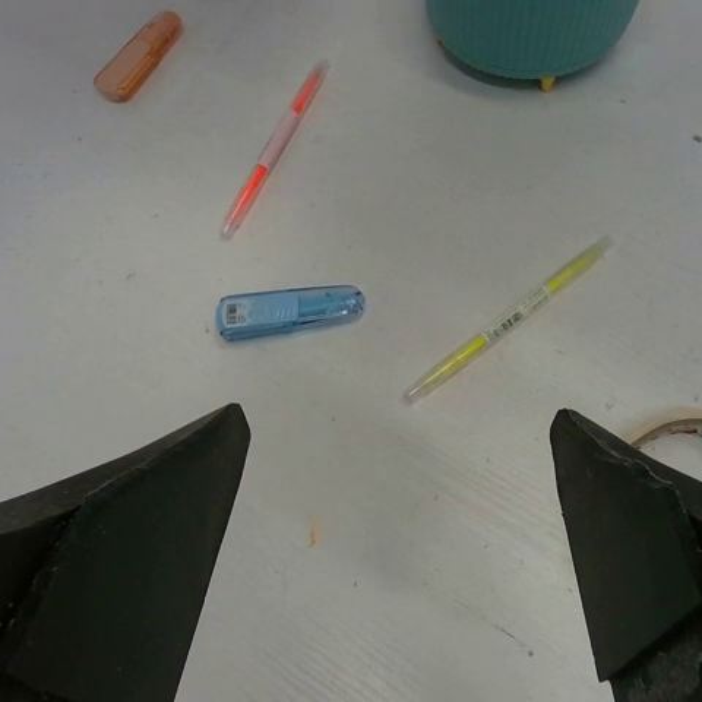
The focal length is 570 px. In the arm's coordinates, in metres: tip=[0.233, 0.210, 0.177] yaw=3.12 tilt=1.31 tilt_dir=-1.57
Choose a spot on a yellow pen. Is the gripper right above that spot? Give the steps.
Yellow pen: pixel (588, 256)
Going straight down, the gripper lands at: (429, 517)
Offset right in the image: about 0.096 m
Offset up in the image: about 0.152 m
Image right, in the arm's axes = (cos(yaw), sin(yaw)) = (cos(3.12), sin(3.12)) = (-1.000, 0.022)
Image up, in the arm's axes = (-sin(yaw), cos(yaw)) = (-0.022, -1.000)
Move = offset right * image right + offset up * image up = 0.096 * (-1.000, 0.022) + 0.152 * (-0.022, -1.000) = (-0.099, -0.150) m
Target = tip + move = (0.233, 0.210) + (-0.099, -0.150) = (0.134, 0.060) m
Length of the move = sqrt((-0.099)^2 + (-0.150)^2) = 0.180 m
Lined up (within 0.02 m)? 0.180 >= 0.02, so no
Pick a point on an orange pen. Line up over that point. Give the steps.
Orange pen: pixel (290, 123)
Going straight down, the gripper lands at: (429, 517)
Offset right in the image: about -0.095 m
Offset up in the image: about 0.259 m
Image right, in the arm's axes = (cos(yaw), sin(yaw)) = (cos(3.12), sin(3.12)) = (-1.000, 0.022)
Image up, in the arm's axes = (-sin(yaw), cos(yaw)) = (-0.022, -1.000)
Move = offset right * image right + offset up * image up = -0.095 * (-1.000, 0.022) + 0.259 * (-0.022, -1.000) = (0.089, -0.261) m
Target = tip + move = (0.233, 0.210) + (0.089, -0.261) = (0.322, -0.051) m
Length of the move = sqrt(0.089^2 + (-0.261)^2) = 0.276 m
Lined up before the move (within 0.02 m)? 0.276 >= 0.02, so no
